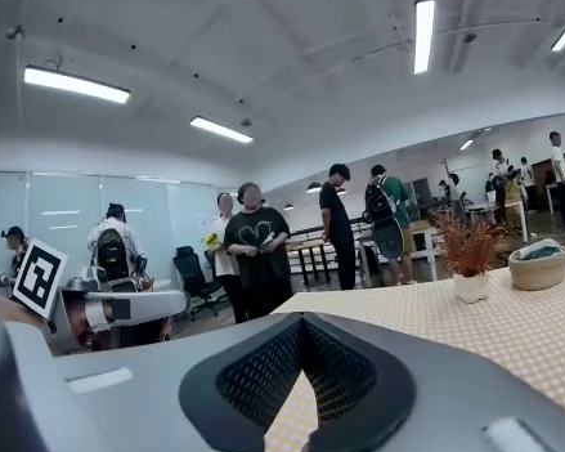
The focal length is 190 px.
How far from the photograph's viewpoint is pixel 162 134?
3.110m

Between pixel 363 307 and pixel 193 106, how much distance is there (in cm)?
385.7

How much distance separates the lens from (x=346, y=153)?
344.6 cm

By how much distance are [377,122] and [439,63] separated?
1.620 m

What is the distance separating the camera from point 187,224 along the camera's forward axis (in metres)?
3.276

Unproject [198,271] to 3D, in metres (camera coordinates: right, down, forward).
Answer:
(-1.361, 0.735, 3.062)

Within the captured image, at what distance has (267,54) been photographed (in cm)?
230.2

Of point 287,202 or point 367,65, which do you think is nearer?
point 367,65

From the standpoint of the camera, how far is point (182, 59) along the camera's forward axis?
81.30 inches

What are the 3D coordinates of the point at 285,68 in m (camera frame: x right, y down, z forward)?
(-0.016, -2.576, 2.642)

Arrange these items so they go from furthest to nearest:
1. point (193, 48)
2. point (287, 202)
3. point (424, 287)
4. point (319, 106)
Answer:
1. point (287, 202)
2. point (319, 106)
3. point (193, 48)
4. point (424, 287)

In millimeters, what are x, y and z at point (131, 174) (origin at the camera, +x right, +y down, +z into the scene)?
(-2373, -760, 2628)

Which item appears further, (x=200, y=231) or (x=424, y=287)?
(x=200, y=231)

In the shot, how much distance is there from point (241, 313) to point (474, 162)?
19.946 ft

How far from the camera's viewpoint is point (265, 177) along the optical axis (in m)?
4.488

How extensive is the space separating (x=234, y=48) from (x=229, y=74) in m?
0.482

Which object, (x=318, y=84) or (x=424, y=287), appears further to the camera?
(x=318, y=84)

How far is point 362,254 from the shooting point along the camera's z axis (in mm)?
2482

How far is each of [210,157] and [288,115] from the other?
6.368 ft

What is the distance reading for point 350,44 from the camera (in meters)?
2.116

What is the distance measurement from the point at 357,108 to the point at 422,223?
8.161ft

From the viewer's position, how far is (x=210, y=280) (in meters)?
3.384

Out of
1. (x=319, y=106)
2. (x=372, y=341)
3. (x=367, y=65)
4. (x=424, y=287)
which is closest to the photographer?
(x=372, y=341)
